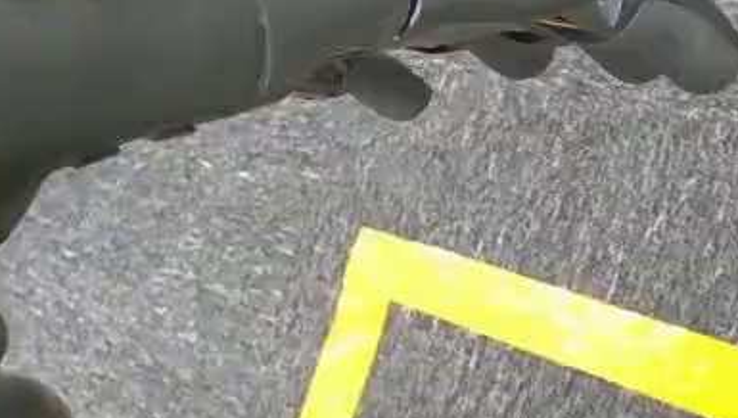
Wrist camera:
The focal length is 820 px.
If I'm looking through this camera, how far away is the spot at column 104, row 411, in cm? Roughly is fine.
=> 101 centimeters
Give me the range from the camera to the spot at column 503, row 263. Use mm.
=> 716 millimeters
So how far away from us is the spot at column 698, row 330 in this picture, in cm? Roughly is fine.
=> 60 centimeters
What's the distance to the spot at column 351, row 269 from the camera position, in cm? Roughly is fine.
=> 82 centimeters
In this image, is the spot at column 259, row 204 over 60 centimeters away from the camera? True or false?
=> true
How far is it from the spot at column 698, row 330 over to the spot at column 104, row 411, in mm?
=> 705 millimeters
